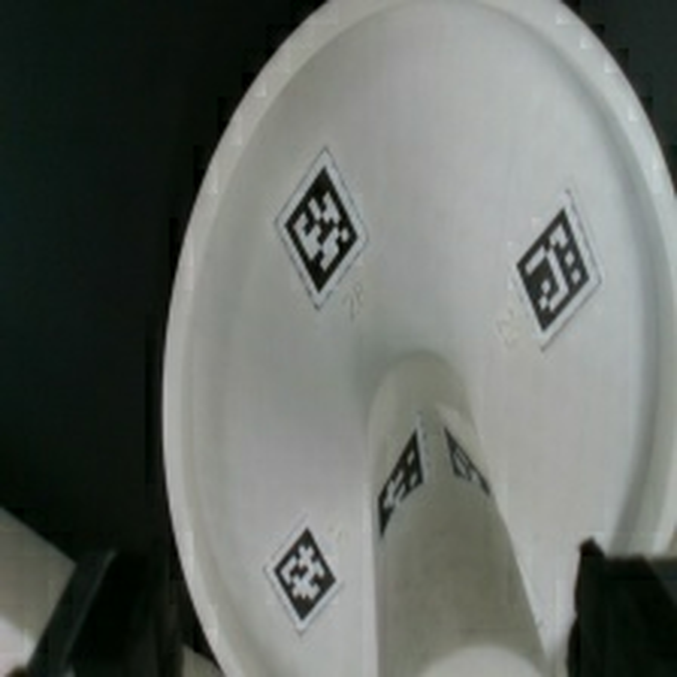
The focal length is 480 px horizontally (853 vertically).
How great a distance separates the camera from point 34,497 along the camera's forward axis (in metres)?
0.211

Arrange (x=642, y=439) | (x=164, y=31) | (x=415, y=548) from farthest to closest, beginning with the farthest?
(x=642, y=439) > (x=164, y=31) > (x=415, y=548)

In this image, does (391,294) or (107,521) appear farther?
(107,521)

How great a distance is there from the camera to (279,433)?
0.650ft

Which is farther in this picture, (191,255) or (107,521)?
(107,521)

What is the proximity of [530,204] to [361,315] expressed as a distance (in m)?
0.068

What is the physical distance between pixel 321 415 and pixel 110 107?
0.340 ft

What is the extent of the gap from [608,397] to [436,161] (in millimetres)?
89

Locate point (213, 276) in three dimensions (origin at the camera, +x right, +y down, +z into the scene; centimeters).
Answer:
(-5.0, -1.2, 18.2)

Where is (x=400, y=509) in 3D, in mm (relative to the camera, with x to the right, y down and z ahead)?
(17, 30, 146)

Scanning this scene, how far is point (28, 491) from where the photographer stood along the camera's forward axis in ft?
0.689

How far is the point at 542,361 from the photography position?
19.1cm

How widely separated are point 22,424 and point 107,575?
0.538ft

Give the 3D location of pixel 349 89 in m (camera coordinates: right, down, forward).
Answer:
(0.002, -0.049, 0.171)

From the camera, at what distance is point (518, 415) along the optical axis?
196 mm

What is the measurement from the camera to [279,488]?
0.203 metres

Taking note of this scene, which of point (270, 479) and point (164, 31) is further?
point (270, 479)

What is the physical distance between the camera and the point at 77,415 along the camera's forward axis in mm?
202

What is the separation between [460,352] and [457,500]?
60 millimetres

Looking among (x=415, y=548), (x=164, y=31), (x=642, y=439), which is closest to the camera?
(x=415, y=548)

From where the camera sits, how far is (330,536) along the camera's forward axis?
0.680 ft

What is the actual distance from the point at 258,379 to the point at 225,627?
0.203 ft

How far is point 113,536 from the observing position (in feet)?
0.698
